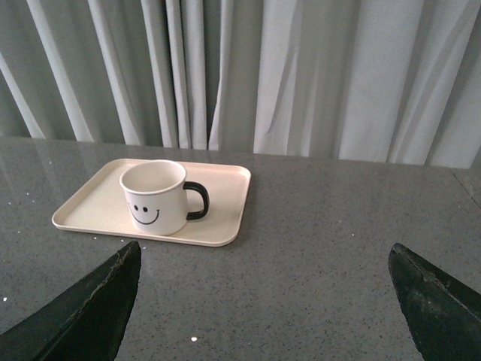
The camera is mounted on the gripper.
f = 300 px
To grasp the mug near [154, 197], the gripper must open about 10.5 cm.
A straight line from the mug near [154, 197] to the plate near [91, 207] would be 18.6 cm long.
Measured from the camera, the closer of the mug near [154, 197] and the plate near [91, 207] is the mug.
